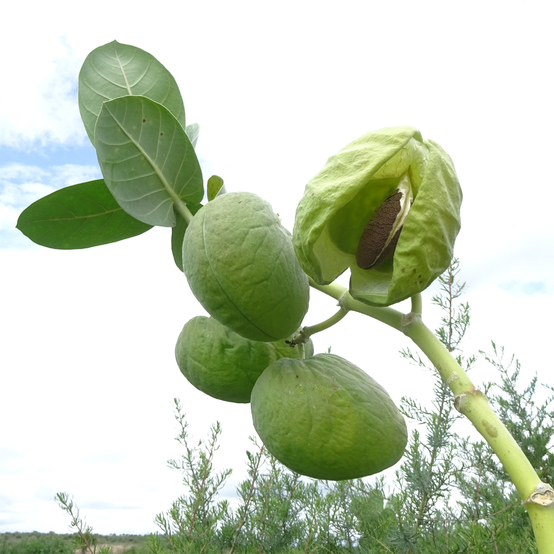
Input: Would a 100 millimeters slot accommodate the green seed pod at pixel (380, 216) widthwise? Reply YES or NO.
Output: YES.
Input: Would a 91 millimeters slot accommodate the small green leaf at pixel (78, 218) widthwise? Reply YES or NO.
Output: YES.
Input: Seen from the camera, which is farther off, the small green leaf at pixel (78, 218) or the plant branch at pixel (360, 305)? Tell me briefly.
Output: It would be the small green leaf.
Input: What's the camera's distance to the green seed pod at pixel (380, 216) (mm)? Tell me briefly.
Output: The camera is 454 millimeters from the green seed pod at pixel (380, 216).
